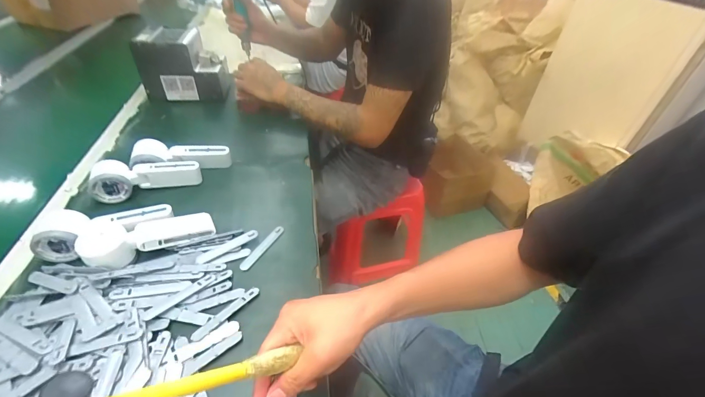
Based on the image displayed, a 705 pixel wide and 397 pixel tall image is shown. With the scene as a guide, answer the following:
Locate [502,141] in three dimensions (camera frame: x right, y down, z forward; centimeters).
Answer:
(80.2, -30.6, 172.6)

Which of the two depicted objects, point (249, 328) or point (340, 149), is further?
point (340, 149)

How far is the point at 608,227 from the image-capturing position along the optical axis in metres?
0.29

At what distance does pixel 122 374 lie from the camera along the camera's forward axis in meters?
0.35

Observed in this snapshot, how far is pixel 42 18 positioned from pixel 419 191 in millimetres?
1452

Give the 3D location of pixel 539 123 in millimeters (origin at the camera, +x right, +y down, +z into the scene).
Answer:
(995, -401, 1723)

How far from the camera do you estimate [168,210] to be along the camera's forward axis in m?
0.51

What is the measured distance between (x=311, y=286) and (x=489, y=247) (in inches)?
9.58

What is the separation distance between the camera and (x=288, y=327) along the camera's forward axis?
0.31m

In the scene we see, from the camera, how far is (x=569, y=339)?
1.042ft

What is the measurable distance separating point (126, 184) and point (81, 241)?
13.8 cm

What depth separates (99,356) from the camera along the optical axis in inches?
13.93

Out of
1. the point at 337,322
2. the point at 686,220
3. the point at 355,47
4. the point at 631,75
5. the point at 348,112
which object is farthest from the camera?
the point at 631,75

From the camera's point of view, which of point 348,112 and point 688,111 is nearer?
point 348,112

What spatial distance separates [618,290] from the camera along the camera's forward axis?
272 mm

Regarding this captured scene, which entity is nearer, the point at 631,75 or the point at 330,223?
the point at 330,223

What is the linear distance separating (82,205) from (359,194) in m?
0.60

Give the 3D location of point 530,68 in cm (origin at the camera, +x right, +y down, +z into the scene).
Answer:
(95.7, -69.6, 173.6)

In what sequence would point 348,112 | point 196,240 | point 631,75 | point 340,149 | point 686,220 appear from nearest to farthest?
point 686,220
point 196,240
point 348,112
point 340,149
point 631,75

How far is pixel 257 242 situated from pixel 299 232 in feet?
0.23

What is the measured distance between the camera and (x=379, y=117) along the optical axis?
2.375ft

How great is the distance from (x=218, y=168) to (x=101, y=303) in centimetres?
30.0

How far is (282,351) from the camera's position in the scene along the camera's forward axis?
0.981 ft
